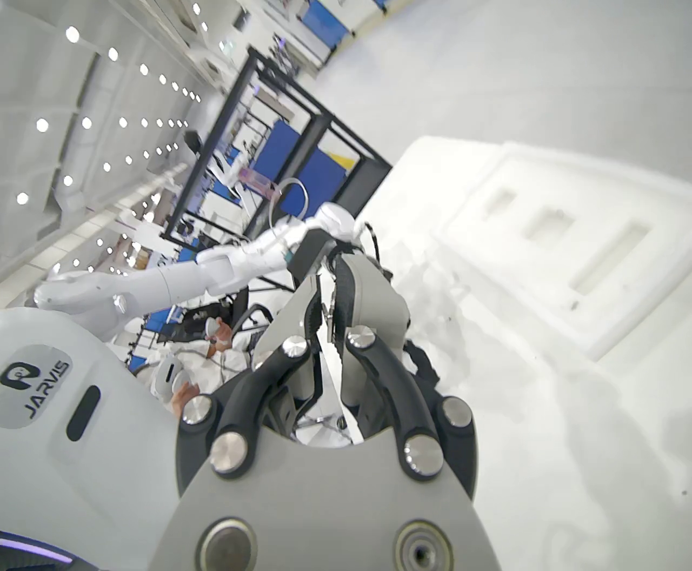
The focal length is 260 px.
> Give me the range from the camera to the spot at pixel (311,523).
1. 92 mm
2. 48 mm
2.
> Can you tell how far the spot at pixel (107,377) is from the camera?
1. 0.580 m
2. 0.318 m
2.
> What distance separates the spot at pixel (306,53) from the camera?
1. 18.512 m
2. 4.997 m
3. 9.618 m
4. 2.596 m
2.
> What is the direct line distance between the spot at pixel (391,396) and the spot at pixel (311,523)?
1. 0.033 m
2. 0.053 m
1.
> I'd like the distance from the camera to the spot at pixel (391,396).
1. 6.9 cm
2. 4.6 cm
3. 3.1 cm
1.
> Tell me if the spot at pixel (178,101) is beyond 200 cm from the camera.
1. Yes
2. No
1.
